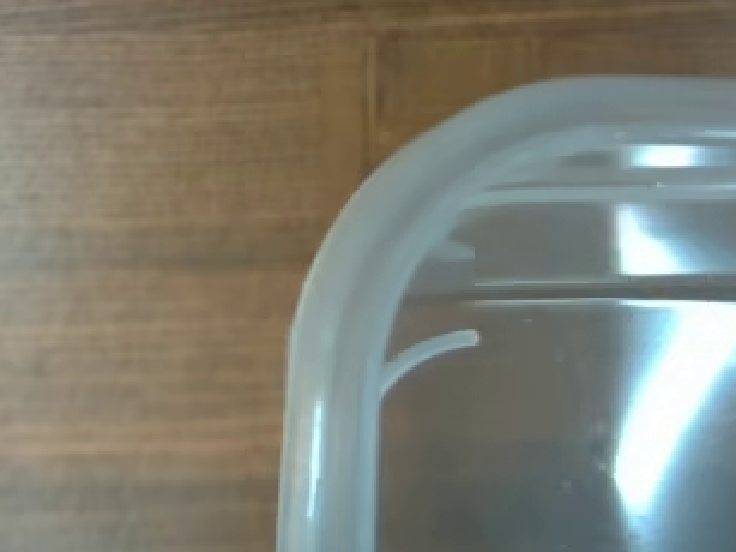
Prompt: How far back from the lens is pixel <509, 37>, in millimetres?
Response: 180 millimetres

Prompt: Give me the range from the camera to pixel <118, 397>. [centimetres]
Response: 17.9 centimetres

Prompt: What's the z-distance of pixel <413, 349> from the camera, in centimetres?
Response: 18.3 centimetres

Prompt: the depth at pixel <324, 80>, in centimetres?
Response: 17.6 centimetres

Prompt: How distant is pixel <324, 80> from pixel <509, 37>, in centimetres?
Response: 4.2 centimetres

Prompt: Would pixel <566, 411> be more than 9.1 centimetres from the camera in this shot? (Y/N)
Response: Y

